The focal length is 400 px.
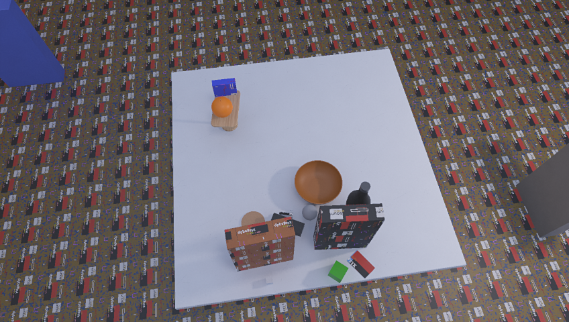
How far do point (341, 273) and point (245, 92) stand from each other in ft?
2.84

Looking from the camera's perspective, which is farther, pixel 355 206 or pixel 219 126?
pixel 219 126

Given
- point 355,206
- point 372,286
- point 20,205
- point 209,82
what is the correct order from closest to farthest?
point 355,206, point 209,82, point 372,286, point 20,205

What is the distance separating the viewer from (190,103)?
1706 millimetres

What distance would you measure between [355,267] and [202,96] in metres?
0.95

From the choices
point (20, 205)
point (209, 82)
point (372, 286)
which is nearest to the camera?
point (209, 82)

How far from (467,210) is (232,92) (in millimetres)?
1605

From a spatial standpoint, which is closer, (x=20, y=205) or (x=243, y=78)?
(x=243, y=78)

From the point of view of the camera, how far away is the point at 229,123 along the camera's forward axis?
1515mm

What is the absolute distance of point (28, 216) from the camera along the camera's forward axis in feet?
7.62

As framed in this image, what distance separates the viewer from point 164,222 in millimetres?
2308

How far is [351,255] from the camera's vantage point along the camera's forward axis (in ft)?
4.59

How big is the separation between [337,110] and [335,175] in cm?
32.2

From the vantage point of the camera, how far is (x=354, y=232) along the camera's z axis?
1.25 m

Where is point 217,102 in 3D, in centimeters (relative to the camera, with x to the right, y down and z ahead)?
(-24.7, -21.5, 147.1)

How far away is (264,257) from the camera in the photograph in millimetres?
1280

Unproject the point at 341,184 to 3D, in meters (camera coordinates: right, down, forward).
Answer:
(0.212, 0.089, 1.484)

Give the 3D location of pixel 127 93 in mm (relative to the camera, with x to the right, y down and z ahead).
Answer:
(-1082, -466, 2744)

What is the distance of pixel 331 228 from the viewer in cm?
120.1

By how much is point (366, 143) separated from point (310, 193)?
1.063ft

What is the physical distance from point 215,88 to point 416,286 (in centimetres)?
150.0

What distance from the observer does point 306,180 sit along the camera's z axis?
1.53 meters

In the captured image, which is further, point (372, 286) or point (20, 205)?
point (20, 205)
